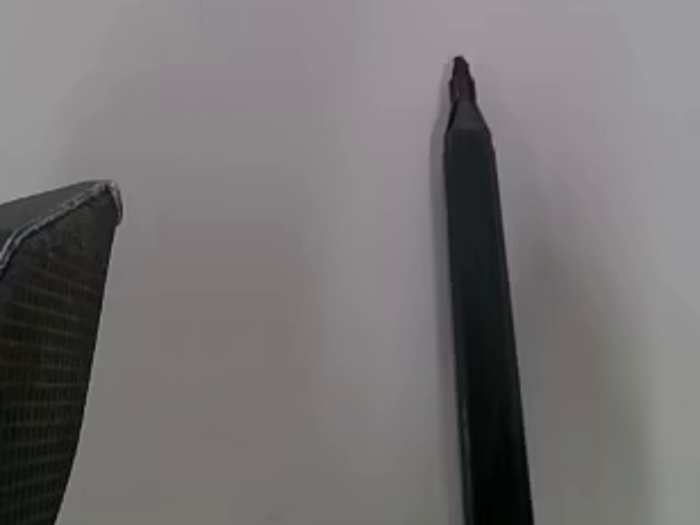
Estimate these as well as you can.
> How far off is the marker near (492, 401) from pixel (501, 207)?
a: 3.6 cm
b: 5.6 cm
a
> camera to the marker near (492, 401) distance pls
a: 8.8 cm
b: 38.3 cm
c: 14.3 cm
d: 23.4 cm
c
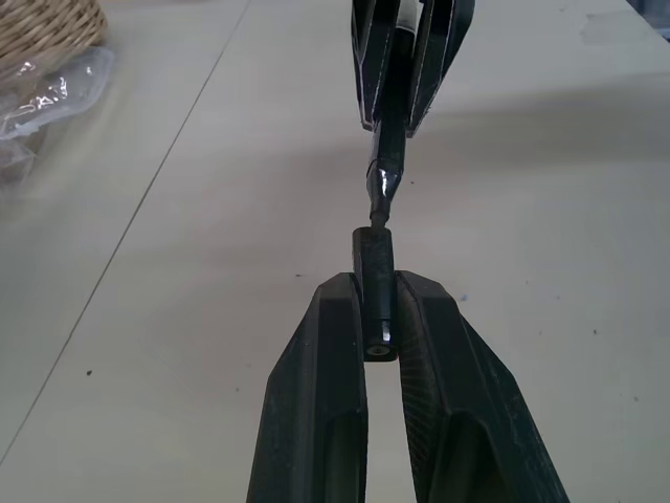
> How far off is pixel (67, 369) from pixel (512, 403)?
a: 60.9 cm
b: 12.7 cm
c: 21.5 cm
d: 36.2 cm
c
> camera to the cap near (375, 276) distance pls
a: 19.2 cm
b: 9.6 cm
b
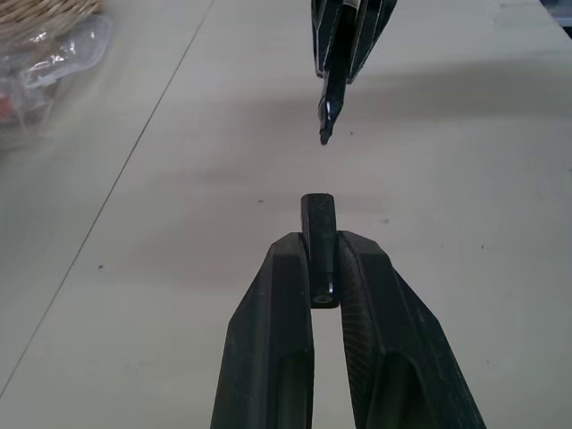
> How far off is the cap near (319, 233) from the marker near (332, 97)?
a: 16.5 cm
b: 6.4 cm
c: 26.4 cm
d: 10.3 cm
b
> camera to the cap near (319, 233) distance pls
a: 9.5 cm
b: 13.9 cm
a
